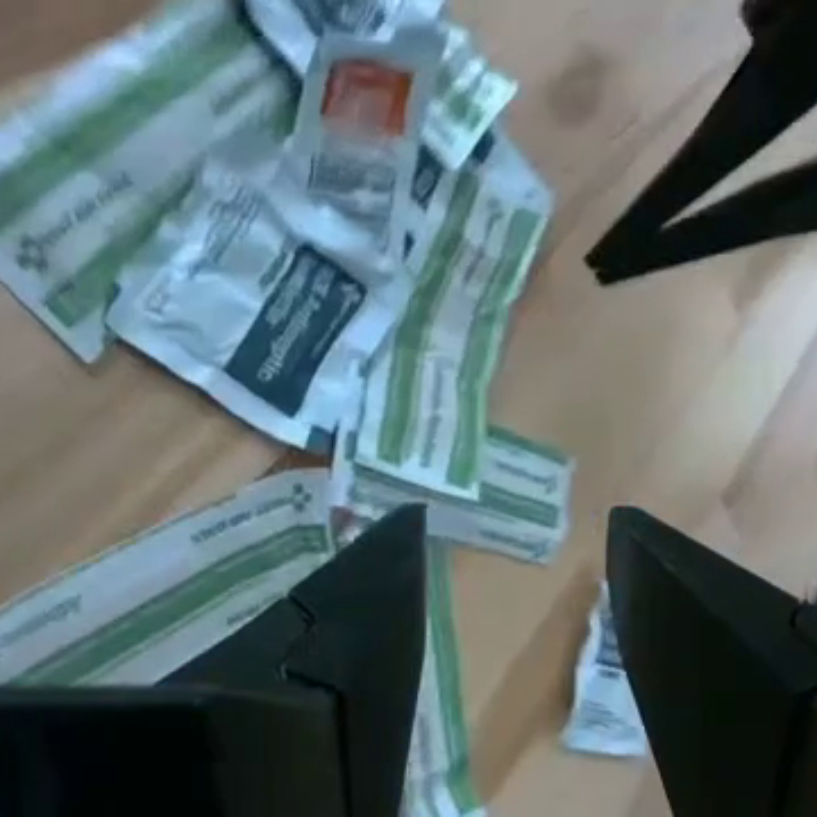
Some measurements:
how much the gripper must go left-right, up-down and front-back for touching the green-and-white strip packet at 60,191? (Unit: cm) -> 8.2cm to the left, 4.8cm up and 4.4cm forward to get there.
